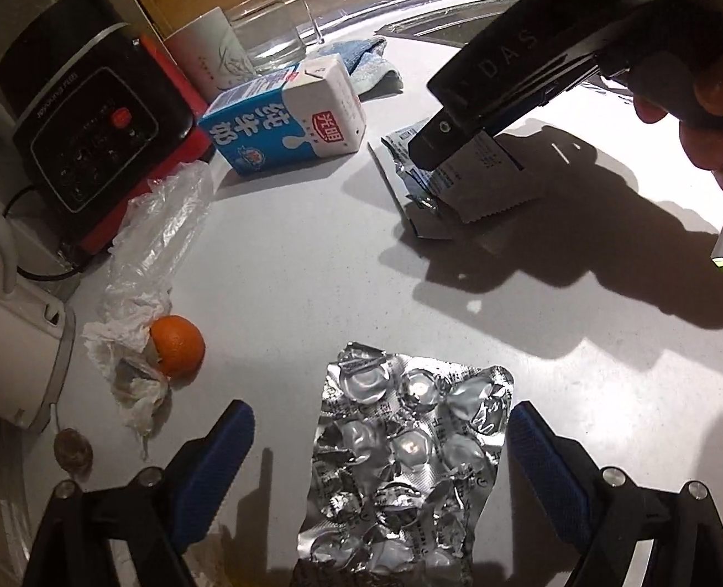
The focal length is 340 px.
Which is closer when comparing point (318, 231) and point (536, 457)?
point (536, 457)

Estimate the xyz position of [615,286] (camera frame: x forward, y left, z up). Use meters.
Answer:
(0.121, -0.113, 0.005)

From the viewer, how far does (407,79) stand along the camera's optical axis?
10.67 inches

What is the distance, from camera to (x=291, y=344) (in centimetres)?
15.8

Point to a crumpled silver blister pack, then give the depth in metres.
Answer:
[402,483], 0.105 metres

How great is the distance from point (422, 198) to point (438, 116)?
0.056 metres

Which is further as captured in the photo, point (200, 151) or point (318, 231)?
point (200, 151)

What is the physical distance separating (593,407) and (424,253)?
0.103 metres

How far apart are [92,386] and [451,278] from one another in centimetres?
27.0

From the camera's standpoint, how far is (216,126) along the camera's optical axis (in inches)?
8.21

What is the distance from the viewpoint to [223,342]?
17.3 cm

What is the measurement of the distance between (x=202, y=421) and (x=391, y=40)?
18.19 inches

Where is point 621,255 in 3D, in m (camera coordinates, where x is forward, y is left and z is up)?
(0.127, -0.123, 0.021)

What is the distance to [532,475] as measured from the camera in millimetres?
84

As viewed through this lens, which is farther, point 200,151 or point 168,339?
point 200,151

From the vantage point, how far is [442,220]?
0.169 metres

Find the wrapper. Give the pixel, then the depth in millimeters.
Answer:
(441, 179), 177 millimeters

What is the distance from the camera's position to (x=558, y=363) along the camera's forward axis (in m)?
0.115

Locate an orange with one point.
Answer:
(179, 345)

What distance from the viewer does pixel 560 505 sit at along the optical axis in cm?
6.4
